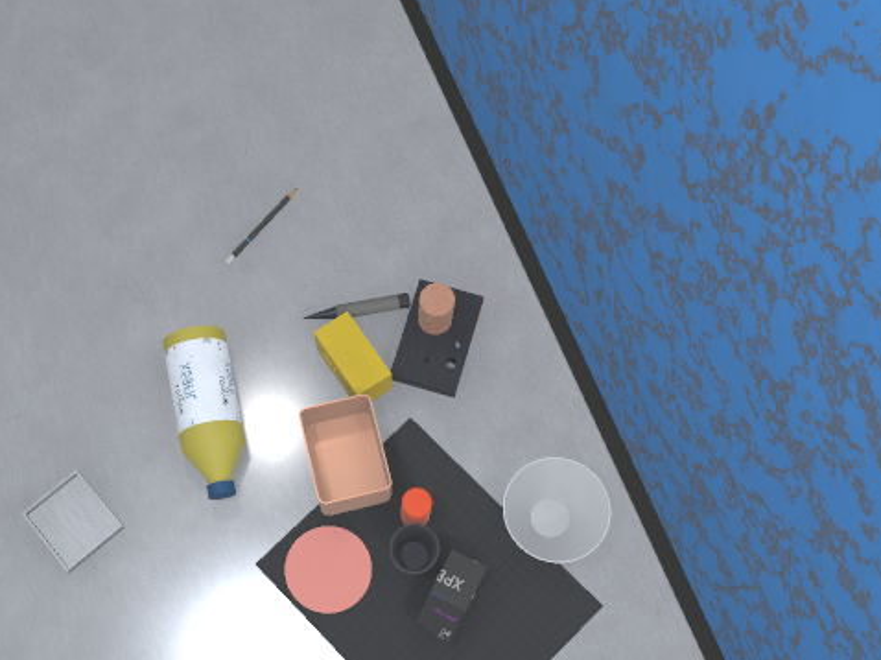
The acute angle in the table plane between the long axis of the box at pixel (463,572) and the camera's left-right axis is 64°.
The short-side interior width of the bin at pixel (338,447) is 7.6 cm.
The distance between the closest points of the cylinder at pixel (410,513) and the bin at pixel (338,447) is 1.7 cm.
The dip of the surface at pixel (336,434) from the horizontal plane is 0°.
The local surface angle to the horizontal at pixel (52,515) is 0°.
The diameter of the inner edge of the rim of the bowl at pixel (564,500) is 11.0 cm.
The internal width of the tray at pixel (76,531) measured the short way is 7.0 cm.
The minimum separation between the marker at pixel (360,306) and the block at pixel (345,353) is 1.1 cm.
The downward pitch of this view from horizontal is 69°.
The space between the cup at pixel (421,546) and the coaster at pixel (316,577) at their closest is 2.8 cm.
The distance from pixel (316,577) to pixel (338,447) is 14.8 cm.
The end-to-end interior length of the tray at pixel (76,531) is 7.7 cm.
